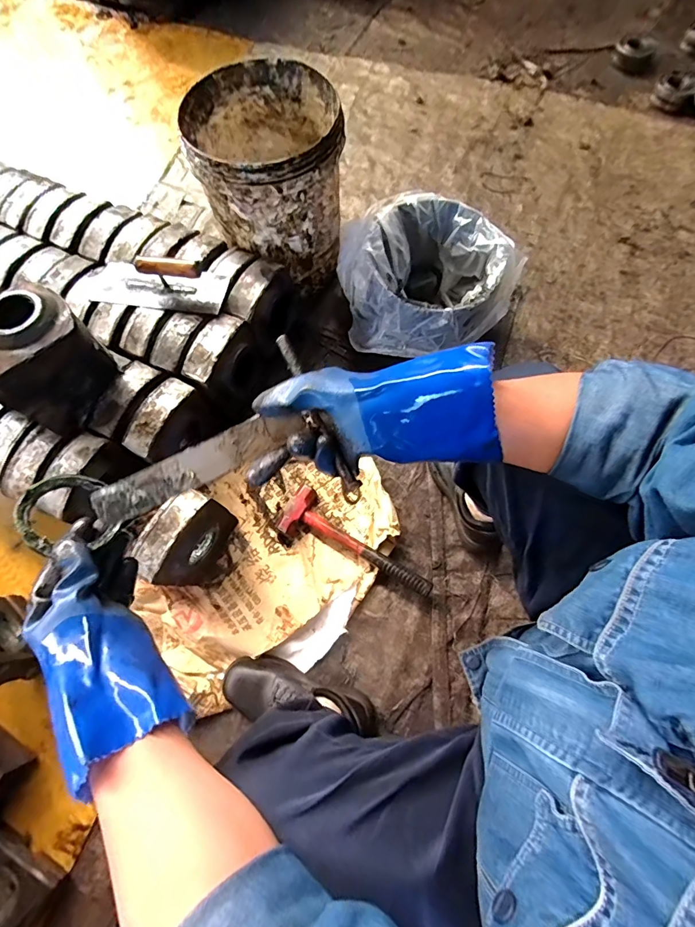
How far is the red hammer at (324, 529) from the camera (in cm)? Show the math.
Edge pixels: (296, 492), (430, 598)
Actual size parallel to the image plane ≈ 33.2 cm
Size in pixels = √((430 − 296)² + (598 − 492)²) = 171 px
Focal length ≈ 420 px
Depth = focal length × actual size / size in pixels = 420 × 33.2 / 171 = 81.5 cm
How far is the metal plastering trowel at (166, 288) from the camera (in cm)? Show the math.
Edge pixels: (87, 280), (226, 296)
Actual size parallel to the image plane ≈ 26.8 cm
Size in pixels = √((226 − 87)² + (296 − 280)²) = 140 px
Depth = focal length × actual size / size in pixels = 420 × 26.8 / 140 = 80.4 cm
